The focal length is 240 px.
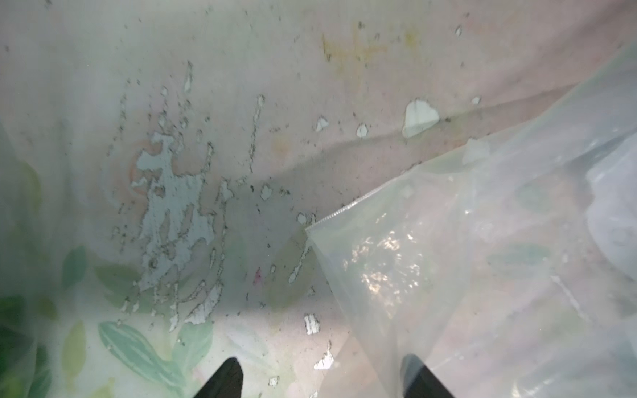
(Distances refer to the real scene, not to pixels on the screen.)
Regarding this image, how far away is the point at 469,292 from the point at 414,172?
0.070m

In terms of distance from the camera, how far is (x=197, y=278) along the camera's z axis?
144mm

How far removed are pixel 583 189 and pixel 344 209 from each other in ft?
0.414

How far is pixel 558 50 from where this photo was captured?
0.441 ft

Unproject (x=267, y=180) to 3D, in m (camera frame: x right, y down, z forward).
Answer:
(-0.030, -0.009, 0.143)

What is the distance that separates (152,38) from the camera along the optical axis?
14.8cm

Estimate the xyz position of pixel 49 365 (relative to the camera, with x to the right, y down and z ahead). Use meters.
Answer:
(-0.173, 0.100, 0.149)

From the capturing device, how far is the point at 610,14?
0.133 metres

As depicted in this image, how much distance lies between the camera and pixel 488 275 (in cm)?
13.0

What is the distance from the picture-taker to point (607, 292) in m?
0.127

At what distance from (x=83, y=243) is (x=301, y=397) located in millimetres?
160

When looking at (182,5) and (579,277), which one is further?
(182,5)

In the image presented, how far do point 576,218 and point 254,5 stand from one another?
205 mm

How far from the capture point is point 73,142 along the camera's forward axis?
0.150 m

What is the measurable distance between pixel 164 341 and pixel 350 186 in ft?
0.471

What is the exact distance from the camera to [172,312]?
0.145 metres

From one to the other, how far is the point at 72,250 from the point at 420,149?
8.49 inches

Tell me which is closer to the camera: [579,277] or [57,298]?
[579,277]

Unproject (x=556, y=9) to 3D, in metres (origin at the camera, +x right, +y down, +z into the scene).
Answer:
(0.124, -0.091, 0.135)

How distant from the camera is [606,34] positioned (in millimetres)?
133
